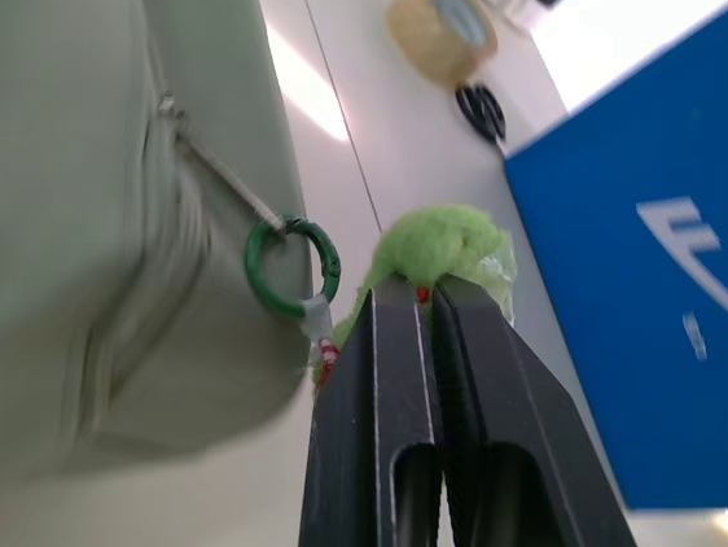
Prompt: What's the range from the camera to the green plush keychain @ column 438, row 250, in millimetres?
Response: The depth is 94 mm.

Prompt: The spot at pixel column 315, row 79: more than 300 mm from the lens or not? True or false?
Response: True.

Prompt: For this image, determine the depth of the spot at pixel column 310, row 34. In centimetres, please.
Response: 38.0 cm or so.

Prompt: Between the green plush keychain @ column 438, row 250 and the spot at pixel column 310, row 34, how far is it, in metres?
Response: roughly 0.339 m

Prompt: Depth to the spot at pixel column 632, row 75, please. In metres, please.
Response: Close to 0.386 m.

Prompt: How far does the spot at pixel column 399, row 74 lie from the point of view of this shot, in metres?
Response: About 0.438 m.

